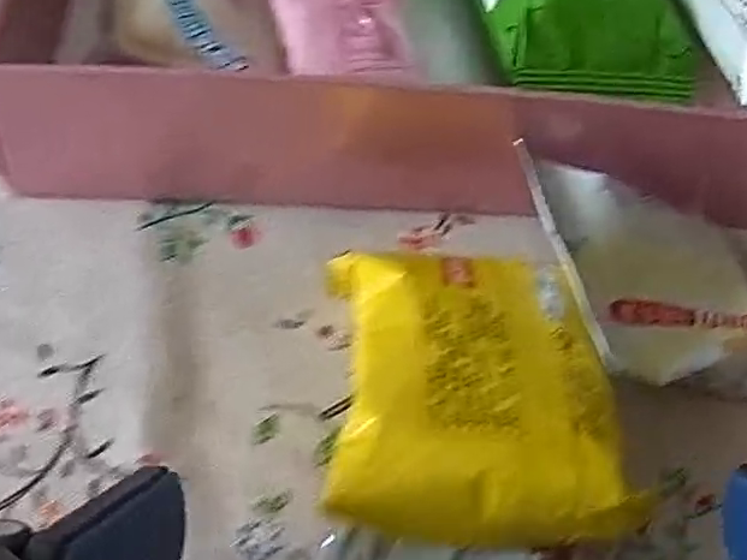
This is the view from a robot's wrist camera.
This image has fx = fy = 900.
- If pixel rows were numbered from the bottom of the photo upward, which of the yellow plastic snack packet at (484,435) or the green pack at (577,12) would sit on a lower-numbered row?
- The yellow plastic snack packet
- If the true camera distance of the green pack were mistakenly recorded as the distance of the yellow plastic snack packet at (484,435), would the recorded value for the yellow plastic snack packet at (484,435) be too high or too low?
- Too high
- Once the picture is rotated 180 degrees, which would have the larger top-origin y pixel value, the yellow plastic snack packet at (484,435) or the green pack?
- The green pack
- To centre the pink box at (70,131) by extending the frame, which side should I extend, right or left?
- Left
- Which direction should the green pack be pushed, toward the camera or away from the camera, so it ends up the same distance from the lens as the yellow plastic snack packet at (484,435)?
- Toward the camera
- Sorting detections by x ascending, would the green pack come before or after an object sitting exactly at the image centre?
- After
